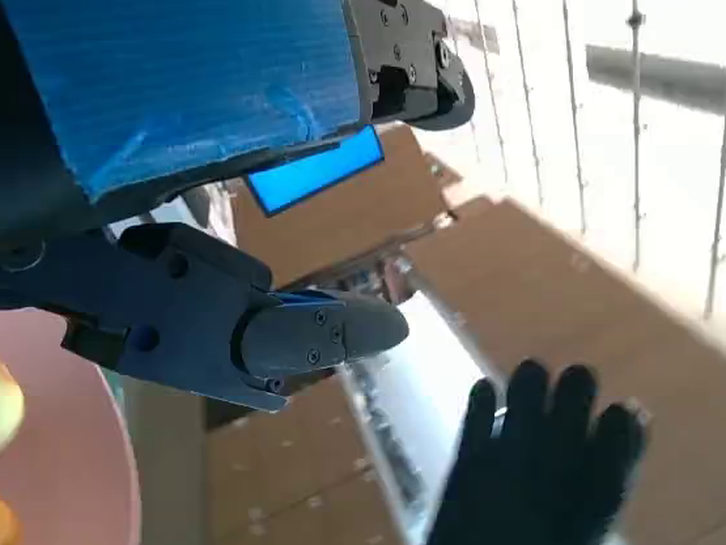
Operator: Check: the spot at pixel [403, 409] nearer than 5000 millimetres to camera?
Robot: Yep.
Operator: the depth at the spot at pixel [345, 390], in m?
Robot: Roughly 2.607 metres.
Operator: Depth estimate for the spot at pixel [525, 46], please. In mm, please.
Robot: Roughly 3627 millimetres.
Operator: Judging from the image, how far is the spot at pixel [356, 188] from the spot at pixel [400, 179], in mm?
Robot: Roughly 356 millimetres.
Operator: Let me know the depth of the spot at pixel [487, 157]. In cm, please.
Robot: Roughly 468.6 centimetres.
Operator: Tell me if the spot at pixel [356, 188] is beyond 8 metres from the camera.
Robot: Nope.
